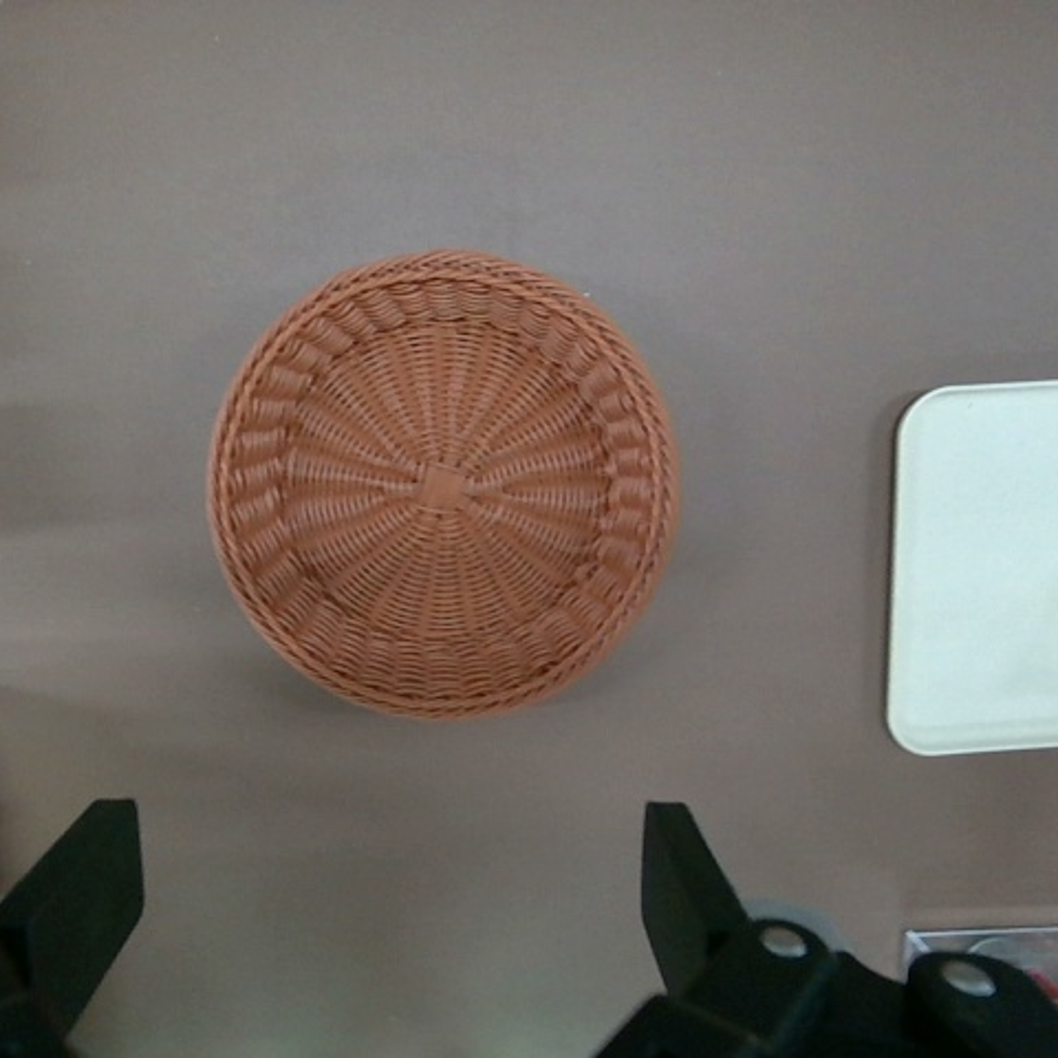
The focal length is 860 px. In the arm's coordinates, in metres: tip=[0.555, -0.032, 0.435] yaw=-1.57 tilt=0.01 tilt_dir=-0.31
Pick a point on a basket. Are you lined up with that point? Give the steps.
Basket: pixel (444, 483)
Going straight down, the gripper lands at: (438, 523)
Offset right in the image ≈ 0.004 m
Offset up in the image ≈ 0.027 m
Image right, in the arm's axes = (cos(yaw), sin(yaw)) = (cos(-1.57), sin(-1.57)) = (0.001, -1.000)
Image up, in the arm's axes = (-sin(yaw), cos(yaw)) = (1.000, 0.001)
Move = offset right × image right + offset up × image up = 0.004 × (0.001, -1.000) + 0.027 × (1.000, 0.001) = (0.027, -0.004) m
Goal = tip + move = (0.555, -0.032) + (0.027, -0.004) = (0.582, -0.036) m
Distance to move = √(0.027² + (-0.004)²) = 0.027 m
Lined up (within 0.02 m)? 0.027 ≥ 0.02, so no
